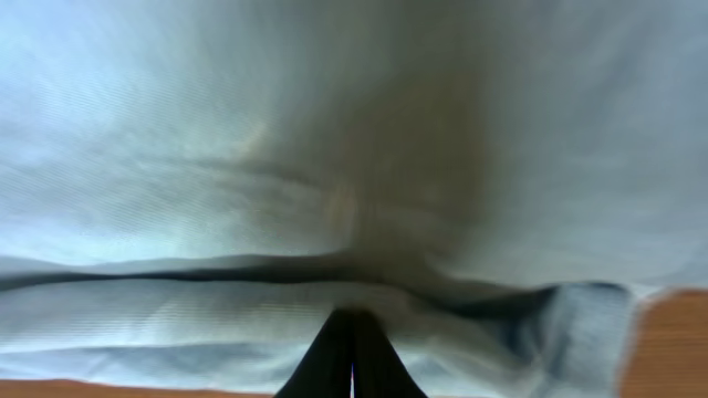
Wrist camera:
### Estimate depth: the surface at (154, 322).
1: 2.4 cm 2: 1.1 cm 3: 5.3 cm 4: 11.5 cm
4

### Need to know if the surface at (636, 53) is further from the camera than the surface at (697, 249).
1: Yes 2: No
2

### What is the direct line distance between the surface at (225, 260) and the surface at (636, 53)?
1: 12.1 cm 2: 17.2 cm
1

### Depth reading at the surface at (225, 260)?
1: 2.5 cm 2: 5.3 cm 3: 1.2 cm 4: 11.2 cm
4

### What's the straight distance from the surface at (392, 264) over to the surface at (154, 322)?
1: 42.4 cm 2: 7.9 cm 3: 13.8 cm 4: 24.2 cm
2

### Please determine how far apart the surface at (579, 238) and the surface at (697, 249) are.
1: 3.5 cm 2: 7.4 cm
1

